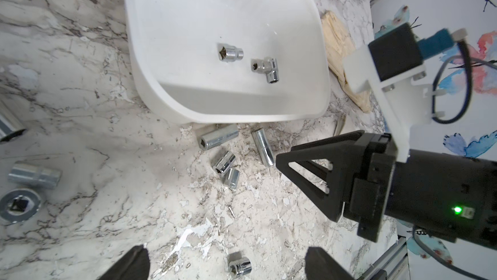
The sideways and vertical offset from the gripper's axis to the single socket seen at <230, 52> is 0.01 meters right and 0.08 meters up.
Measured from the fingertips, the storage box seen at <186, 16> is 0.22 meters away.
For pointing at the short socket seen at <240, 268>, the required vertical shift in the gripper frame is down.
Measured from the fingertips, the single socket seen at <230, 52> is 0.21 meters away.
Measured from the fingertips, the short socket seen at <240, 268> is 0.14 meters away.
